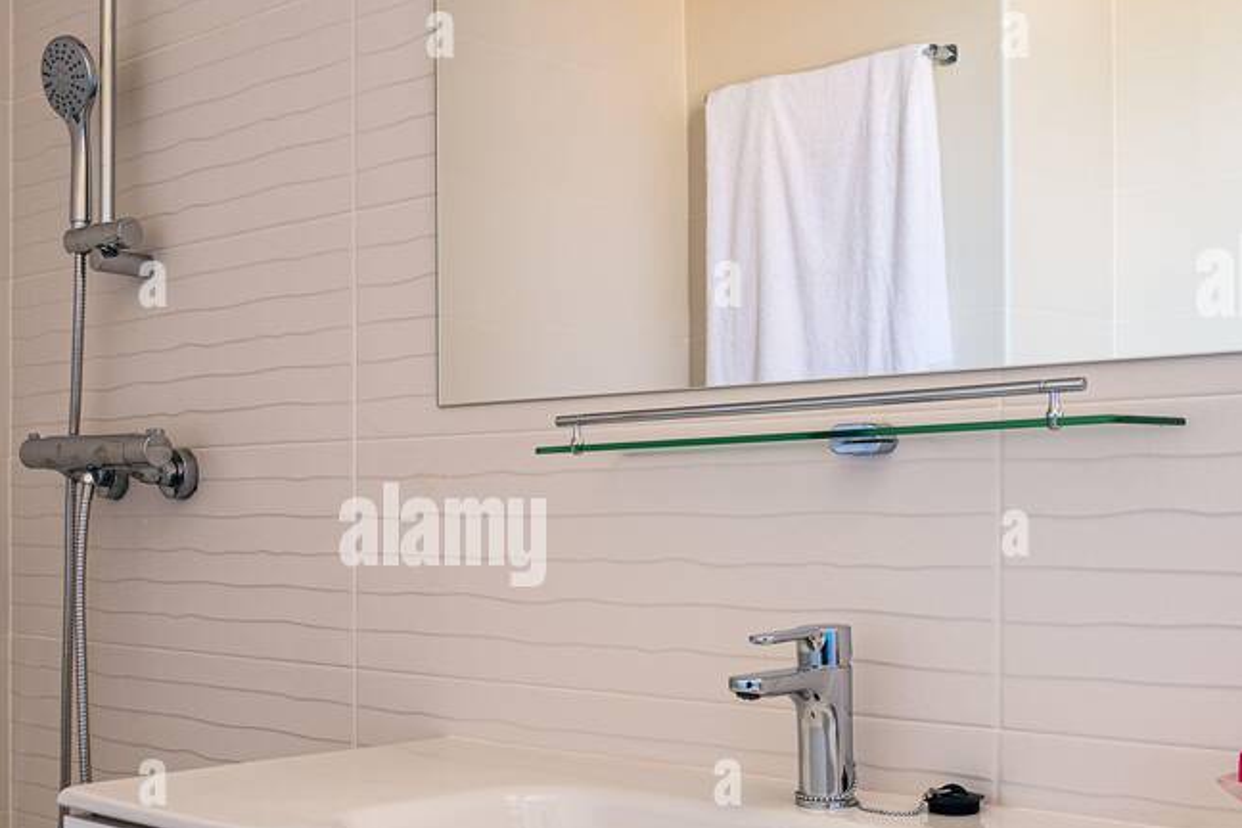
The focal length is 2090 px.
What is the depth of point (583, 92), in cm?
196.9
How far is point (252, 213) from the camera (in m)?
2.337
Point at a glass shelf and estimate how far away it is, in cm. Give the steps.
Location: (859, 436)
Edges: (535, 451), (1183, 420)
Apparent size = √((1183 - 535)² + (451 - 420)²) = 649 px
Physical size ≈ 52.4 cm
Depth = focal length × physical size / apparent size = 2090 × 52.4 / 649 = 168.7 cm
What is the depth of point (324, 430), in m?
2.246
